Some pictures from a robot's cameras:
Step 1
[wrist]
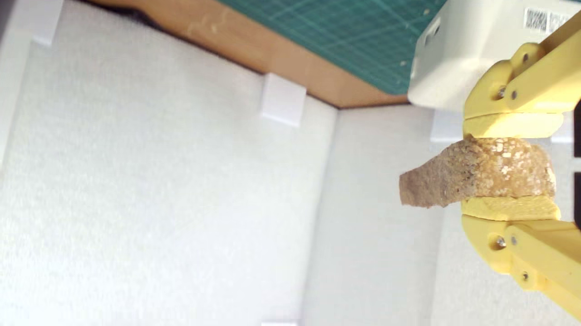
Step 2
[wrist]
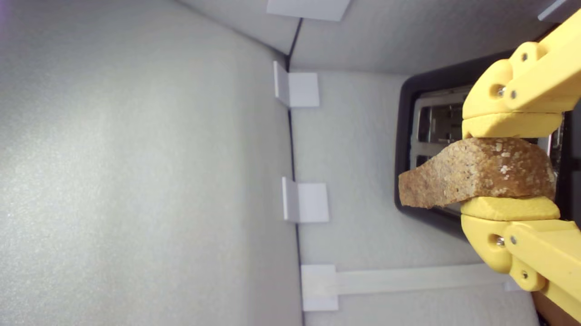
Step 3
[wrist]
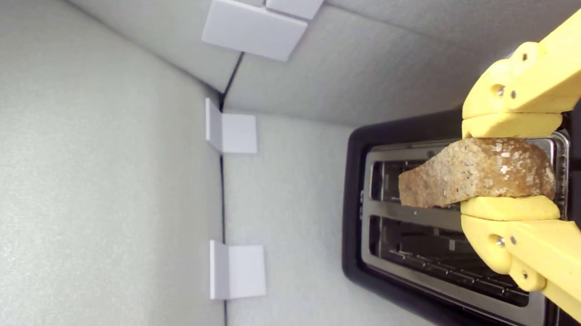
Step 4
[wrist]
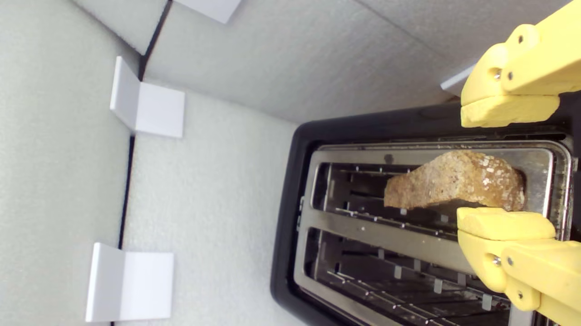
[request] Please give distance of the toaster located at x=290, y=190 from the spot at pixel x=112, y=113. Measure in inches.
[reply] 9.2
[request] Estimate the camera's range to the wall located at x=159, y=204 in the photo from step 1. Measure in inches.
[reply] 16.4
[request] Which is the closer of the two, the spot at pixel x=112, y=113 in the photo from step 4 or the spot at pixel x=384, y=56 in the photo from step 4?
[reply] spot at pixel x=112, y=113 in the photo from step 4
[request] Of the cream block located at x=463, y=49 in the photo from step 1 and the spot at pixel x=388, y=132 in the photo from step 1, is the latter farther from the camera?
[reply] yep
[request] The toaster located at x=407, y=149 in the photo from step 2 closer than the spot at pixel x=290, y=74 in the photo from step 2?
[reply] yep
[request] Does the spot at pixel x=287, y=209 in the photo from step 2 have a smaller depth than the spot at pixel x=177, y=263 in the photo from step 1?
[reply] nope
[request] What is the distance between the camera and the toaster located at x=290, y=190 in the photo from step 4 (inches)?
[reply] 16.6
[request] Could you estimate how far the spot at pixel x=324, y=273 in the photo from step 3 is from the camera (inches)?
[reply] 21.5
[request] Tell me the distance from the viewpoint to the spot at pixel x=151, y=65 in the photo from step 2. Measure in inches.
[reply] 17.6
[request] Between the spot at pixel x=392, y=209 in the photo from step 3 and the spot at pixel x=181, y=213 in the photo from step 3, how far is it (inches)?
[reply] 10.5
